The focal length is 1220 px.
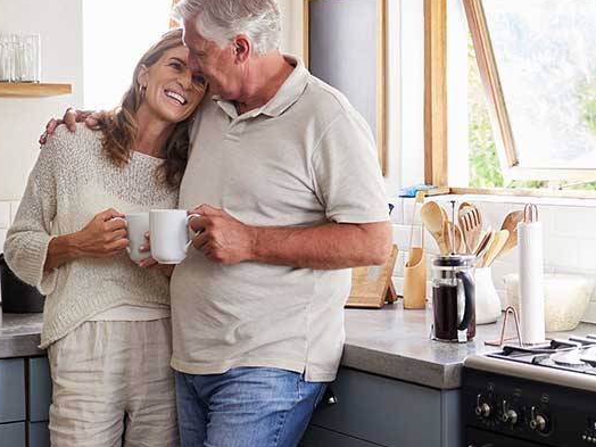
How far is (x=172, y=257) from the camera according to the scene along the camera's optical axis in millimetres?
2622

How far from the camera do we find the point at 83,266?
2.84m

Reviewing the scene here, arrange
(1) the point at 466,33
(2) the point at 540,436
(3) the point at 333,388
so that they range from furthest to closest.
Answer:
(1) the point at 466,33 → (3) the point at 333,388 → (2) the point at 540,436

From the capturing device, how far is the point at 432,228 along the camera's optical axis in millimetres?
3274

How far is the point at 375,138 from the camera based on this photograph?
153 inches

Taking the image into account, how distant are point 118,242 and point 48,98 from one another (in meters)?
1.21

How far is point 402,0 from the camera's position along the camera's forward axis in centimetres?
376

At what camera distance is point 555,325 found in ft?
9.98

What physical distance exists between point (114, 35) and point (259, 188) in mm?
1576

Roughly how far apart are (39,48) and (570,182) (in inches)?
64.3

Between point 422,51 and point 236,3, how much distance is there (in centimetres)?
121

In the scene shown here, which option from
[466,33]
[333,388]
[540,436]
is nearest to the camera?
[540,436]

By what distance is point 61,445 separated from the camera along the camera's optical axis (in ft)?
9.35

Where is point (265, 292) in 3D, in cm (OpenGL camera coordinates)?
(-7, -15, -269)

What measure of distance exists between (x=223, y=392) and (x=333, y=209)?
470mm

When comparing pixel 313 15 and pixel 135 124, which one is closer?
pixel 135 124

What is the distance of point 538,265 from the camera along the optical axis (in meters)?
2.84

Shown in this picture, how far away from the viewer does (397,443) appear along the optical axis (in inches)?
107

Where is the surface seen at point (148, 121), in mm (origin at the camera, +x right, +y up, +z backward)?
(-358, 245, -2906)

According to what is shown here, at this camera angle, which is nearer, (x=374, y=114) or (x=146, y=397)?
(x=146, y=397)

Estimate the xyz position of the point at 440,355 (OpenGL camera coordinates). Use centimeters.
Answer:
(31, -29, -269)

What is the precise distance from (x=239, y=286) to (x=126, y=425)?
20.0 inches

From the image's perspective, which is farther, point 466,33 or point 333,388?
point 466,33
